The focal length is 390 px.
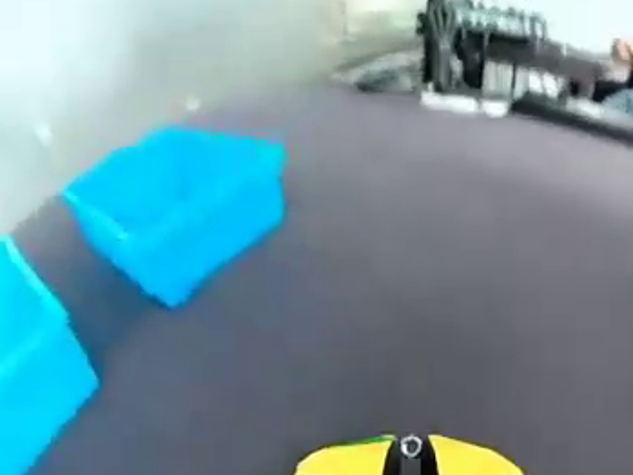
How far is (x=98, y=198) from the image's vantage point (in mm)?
288

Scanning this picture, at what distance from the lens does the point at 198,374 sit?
17.7 centimetres

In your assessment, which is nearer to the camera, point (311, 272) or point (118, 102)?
point (311, 272)

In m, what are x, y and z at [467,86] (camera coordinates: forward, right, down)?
(0.530, 0.219, -0.240)

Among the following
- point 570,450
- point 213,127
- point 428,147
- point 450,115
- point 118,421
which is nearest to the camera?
point 570,450

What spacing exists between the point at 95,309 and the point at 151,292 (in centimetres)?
5.6

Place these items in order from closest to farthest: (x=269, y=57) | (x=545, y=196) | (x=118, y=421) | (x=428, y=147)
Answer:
(x=118, y=421), (x=545, y=196), (x=428, y=147), (x=269, y=57)

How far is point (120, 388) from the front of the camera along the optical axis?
17.3 cm

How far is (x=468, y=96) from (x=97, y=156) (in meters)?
0.528

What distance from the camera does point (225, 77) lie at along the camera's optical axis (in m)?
0.633

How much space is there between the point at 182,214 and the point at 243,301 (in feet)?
0.196

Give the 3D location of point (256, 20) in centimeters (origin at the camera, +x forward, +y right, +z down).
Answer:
(63.6, -13.3, -40.1)

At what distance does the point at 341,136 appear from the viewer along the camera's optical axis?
0.407 metres

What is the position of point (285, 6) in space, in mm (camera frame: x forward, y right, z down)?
(679, -89, -463)

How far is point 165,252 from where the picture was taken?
0.669 feet

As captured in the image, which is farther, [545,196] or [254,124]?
[254,124]

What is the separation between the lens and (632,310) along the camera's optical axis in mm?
167

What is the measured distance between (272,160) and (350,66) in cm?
80.3

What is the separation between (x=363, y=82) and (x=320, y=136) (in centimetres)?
21.5

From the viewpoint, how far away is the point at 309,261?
0.238 meters

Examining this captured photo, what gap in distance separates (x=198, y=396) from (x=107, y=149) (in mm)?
454

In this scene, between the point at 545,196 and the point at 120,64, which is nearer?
the point at 545,196

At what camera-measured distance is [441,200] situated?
0.281m
